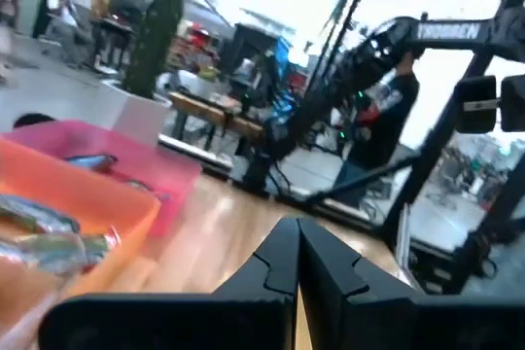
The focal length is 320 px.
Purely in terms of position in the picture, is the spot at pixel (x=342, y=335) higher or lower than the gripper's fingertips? lower
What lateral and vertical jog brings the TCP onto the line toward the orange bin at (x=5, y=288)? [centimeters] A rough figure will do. left by 23 centimetres, down by 12 centimetres
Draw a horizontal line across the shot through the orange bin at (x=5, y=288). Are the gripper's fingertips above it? yes
